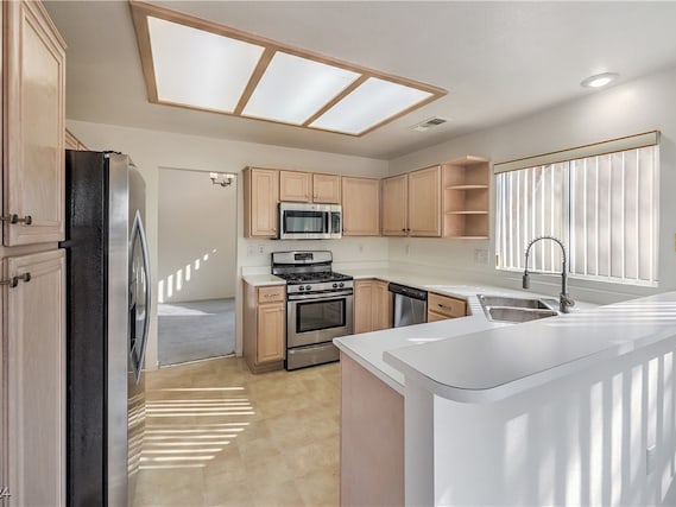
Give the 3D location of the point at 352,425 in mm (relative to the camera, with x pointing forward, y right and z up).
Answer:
(1403, 58, -753)

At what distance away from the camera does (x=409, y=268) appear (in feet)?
14.6

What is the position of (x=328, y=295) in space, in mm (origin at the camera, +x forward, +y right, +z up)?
(3586, -116, -467)

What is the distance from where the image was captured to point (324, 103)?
2.62 meters

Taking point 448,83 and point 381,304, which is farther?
point 381,304

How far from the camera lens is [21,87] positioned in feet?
3.03

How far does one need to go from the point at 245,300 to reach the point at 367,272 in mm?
1629

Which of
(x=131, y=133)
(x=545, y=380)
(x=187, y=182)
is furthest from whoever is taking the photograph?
(x=187, y=182)

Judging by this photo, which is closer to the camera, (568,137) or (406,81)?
(406,81)

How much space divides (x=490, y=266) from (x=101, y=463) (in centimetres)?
338

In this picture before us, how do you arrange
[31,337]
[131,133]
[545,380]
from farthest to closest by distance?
[131,133]
[31,337]
[545,380]

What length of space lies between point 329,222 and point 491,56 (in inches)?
92.3

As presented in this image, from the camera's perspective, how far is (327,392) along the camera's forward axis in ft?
9.63

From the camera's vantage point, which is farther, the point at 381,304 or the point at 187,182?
the point at 187,182

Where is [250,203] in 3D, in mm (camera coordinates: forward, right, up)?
(3520, -987, 554)

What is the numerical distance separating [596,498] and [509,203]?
8.26 feet

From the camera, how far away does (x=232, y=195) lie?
739cm

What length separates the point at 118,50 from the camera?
182cm

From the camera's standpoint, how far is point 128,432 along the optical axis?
4.98 ft

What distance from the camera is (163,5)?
1.46m

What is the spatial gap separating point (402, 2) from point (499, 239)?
8.07 feet

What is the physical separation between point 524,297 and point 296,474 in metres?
2.21

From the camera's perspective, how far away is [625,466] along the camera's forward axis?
1.39 meters
